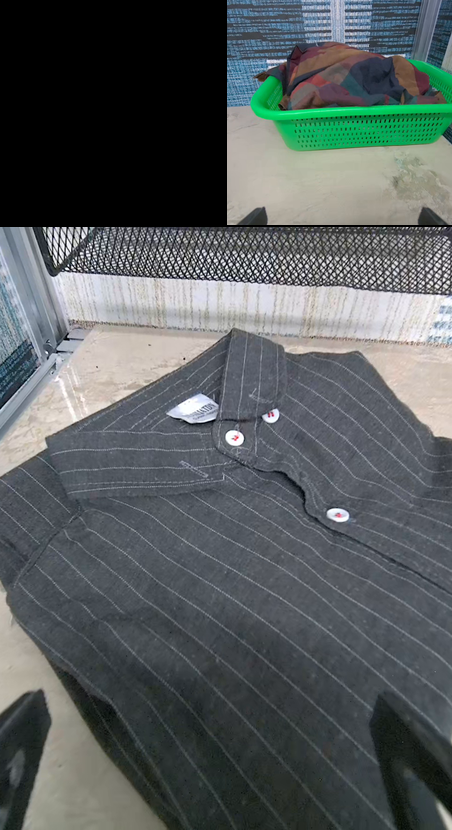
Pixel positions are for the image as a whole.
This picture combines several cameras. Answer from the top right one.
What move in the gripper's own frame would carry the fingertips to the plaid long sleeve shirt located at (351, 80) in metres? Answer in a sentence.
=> The TCP reaches the plaid long sleeve shirt located at (351, 80) after a tool-frame translation of 0.017 m right, 0.041 m up and 0.189 m forward.
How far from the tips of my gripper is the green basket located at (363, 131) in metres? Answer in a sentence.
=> Measured from the fingertips, the green basket located at (363, 131) is 0.179 m away.
